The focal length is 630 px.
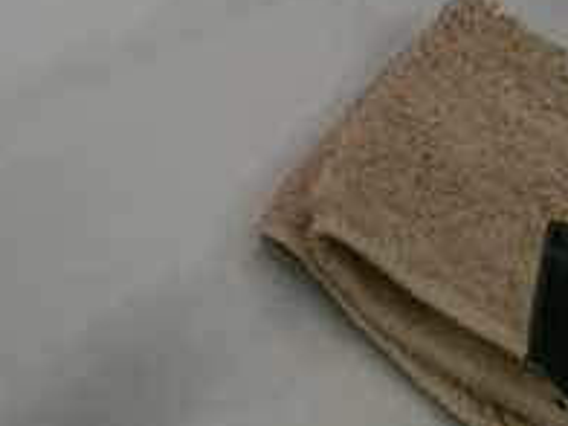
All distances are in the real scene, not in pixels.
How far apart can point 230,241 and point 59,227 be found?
4.7 cm

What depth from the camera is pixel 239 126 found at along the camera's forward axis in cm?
19.9

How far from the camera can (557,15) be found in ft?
0.905

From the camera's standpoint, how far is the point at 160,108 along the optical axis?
0.637 feet

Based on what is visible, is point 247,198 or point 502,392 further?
point 247,198

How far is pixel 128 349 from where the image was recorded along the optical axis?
0.150 meters

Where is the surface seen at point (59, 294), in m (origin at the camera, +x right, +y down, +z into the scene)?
(-0.057, 0.021, 0.152)

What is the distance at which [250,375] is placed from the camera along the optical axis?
0.155 meters

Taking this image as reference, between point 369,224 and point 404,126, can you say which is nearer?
point 369,224

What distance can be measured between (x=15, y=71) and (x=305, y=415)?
133mm

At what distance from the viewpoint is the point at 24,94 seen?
0.601ft

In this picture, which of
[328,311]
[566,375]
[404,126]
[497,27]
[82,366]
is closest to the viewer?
[566,375]

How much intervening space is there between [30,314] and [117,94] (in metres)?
0.078

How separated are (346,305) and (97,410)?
6.6 cm

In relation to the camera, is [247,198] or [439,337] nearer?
[439,337]

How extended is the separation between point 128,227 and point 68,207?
1.8 cm

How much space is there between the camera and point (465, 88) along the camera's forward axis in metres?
0.212

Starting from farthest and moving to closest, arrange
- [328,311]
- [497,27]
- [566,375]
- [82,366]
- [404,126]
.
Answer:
[497,27], [404,126], [328,311], [82,366], [566,375]

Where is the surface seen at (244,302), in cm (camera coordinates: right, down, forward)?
(-1.1, 2.4, 16.5)

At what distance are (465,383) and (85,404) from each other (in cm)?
9.2

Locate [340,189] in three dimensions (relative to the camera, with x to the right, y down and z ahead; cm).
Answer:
(1.4, -0.6, 16.7)

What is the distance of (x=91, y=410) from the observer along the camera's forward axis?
0.458ft

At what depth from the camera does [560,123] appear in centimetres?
21.4
